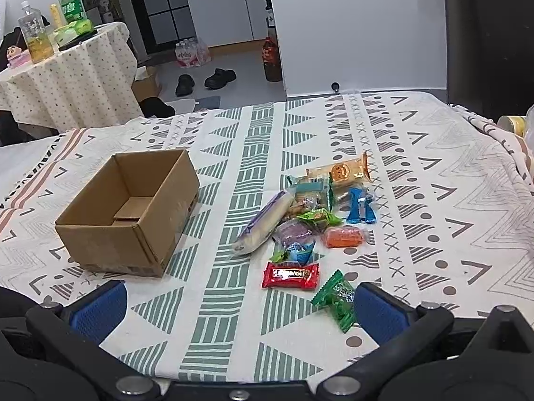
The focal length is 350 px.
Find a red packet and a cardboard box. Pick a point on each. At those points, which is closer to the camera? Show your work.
Red packet: pixel (277, 276), depth ≈ 43.4 cm
Cardboard box: pixel (125, 191), depth ≈ 65.0 cm
Depths: 43.4 < 65.0
Answer: red packet
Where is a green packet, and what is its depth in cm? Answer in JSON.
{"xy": [335, 296], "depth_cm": 37.2}
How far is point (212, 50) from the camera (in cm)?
287.5
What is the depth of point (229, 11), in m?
2.651
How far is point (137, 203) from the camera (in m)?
0.641
